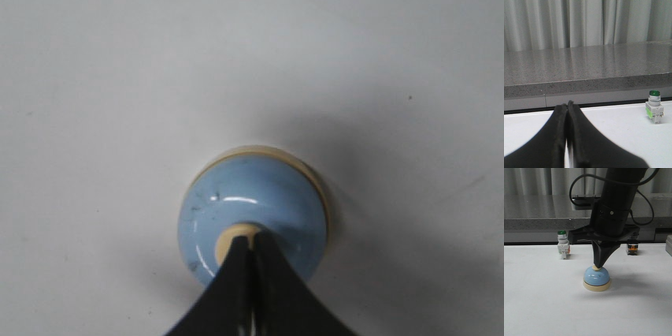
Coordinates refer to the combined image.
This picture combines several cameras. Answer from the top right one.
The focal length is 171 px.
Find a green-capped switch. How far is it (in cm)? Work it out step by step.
Location: (654, 111)
Edges: (651, 90), (657, 123)
Size in the image = sqrt((657 - 651)^2 + (123 - 90)^2) = 34 px
Actual size: about 8.4 cm
Distance from the camera = focal length * actual size / size in the image = 171 * 8.4 / 34 = 42.2 cm
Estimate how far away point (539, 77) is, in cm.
57.0
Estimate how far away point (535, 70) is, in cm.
64.9
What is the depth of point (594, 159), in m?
0.060
